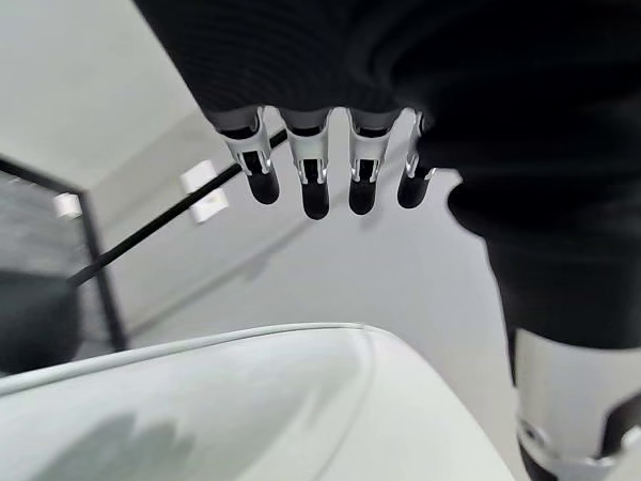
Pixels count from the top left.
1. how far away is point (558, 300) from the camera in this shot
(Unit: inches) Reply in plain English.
About 2.6 inches from the camera.
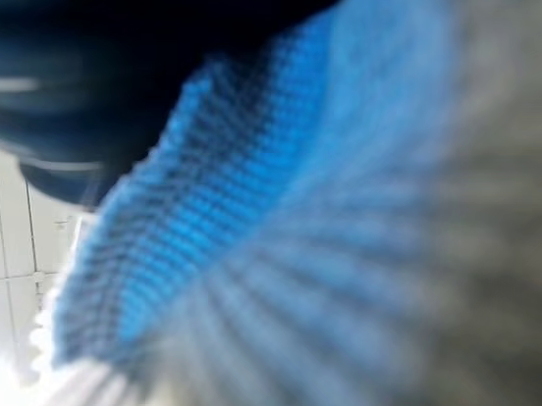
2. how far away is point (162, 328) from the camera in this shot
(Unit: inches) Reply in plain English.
About 2.7 inches from the camera.
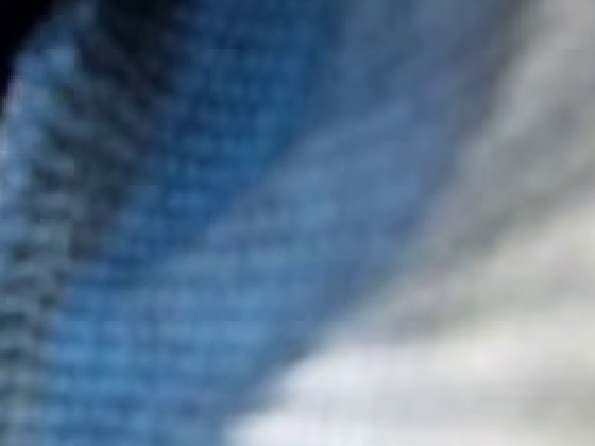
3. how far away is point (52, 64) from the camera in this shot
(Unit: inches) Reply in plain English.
About 2.6 inches from the camera.
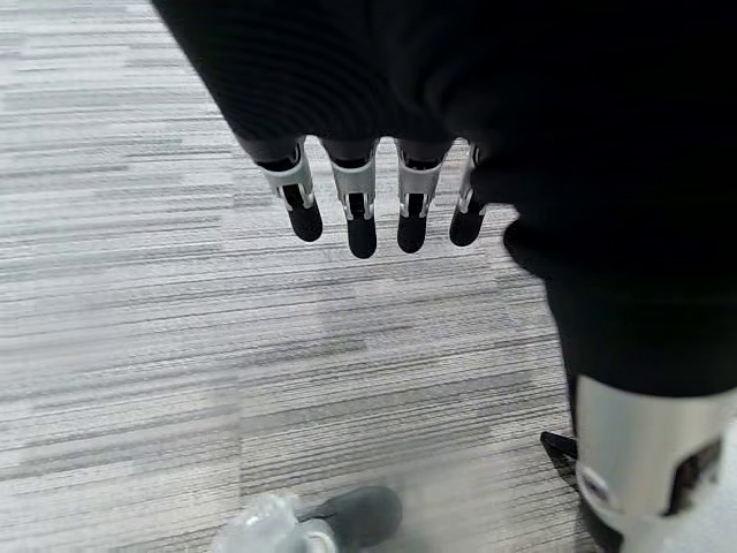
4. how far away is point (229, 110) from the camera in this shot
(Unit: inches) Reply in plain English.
About 3.1 inches from the camera.
